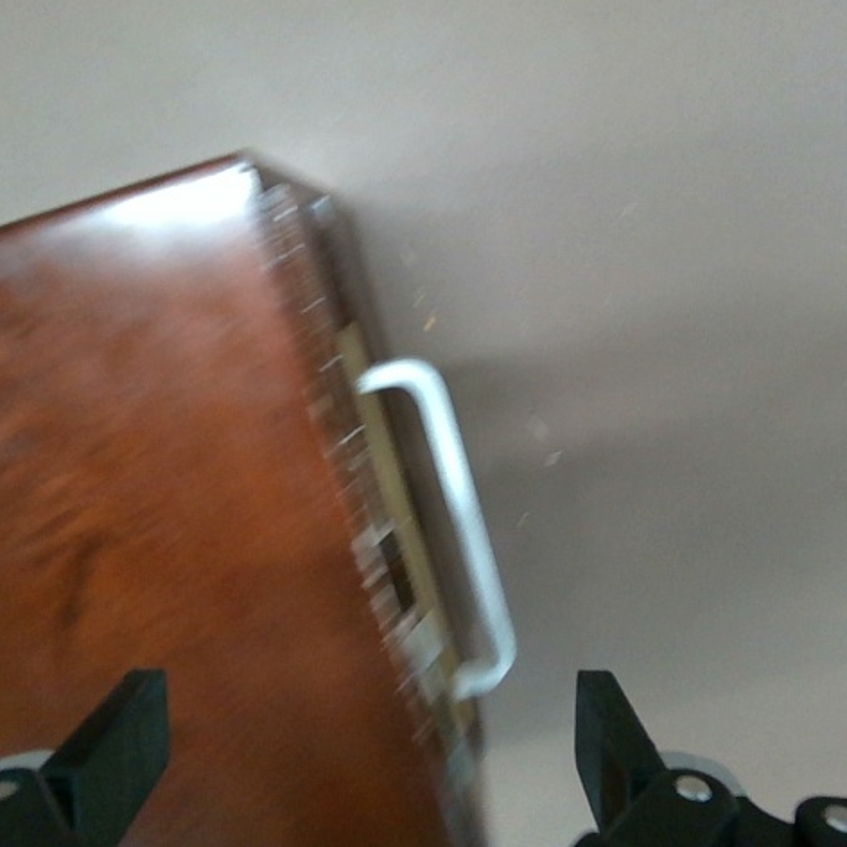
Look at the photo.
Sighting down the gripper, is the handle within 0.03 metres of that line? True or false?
False
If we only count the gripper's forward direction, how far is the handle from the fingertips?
About 0.140 metres
